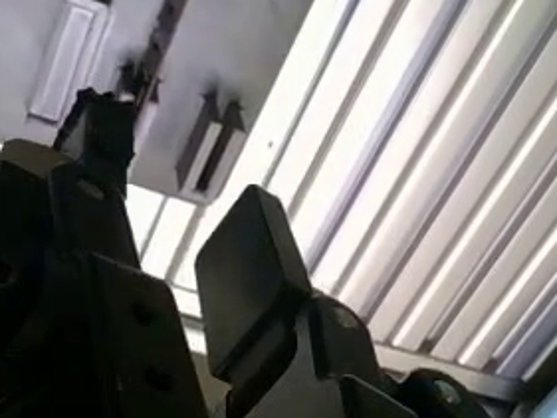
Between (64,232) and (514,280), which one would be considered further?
(514,280)

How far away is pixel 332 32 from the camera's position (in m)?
0.319

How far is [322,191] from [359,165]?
0.78 inches

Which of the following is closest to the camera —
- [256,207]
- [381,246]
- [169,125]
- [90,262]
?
[90,262]

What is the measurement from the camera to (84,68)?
29.3 centimetres

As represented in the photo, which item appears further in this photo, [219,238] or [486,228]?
[486,228]

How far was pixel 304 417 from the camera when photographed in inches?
4.04

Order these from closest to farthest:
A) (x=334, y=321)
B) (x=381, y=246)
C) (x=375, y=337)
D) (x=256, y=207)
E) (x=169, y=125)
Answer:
(x=334, y=321), (x=256, y=207), (x=169, y=125), (x=381, y=246), (x=375, y=337)

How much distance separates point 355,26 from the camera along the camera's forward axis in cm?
32.0

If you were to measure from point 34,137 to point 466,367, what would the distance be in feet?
0.837

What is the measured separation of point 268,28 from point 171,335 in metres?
0.235

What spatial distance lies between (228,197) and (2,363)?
25.8 cm

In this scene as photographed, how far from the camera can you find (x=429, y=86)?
338mm

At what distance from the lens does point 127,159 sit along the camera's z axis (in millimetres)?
128

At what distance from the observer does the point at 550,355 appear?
0.431 m

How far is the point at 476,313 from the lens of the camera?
1.342 ft

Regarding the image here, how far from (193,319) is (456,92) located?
6.14 inches

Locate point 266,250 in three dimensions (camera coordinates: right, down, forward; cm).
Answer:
(-0.2, 0.7, 13.3)

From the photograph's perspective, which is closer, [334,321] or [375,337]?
[334,321]

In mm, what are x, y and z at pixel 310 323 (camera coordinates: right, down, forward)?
(4, 17, 116)

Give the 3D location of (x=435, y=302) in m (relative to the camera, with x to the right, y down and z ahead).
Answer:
(0.075, 0.046, 0.400)

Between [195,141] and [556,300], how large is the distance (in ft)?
0.682

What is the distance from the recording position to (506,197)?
374mm
